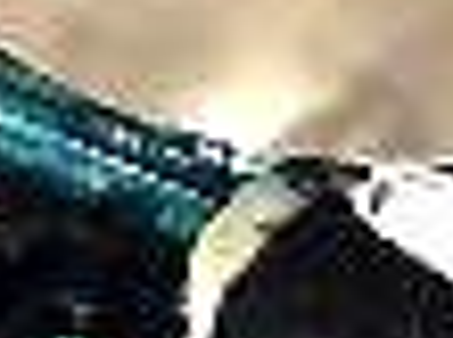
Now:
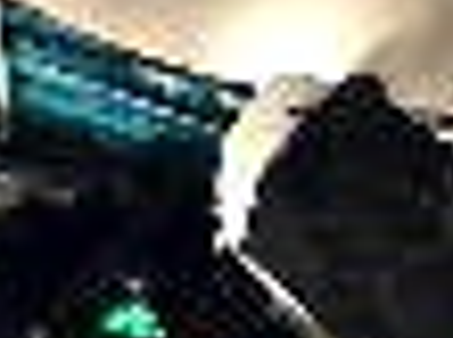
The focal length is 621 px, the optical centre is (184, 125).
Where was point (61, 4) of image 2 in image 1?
[34, 57]
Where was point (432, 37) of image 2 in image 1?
[340, 97]
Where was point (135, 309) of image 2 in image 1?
out of view
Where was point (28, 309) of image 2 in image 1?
out of view
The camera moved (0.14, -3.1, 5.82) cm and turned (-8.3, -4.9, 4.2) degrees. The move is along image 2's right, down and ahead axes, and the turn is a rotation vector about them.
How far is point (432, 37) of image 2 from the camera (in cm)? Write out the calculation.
Same point in image 1: (340, 97)
Lens distortion: too large to triangulate
Depth ≈ 26.0 cm
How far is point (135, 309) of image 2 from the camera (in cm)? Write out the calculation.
Same point in image 1: out of view, so can't triangulate
Depth ≈ 44.0 cm
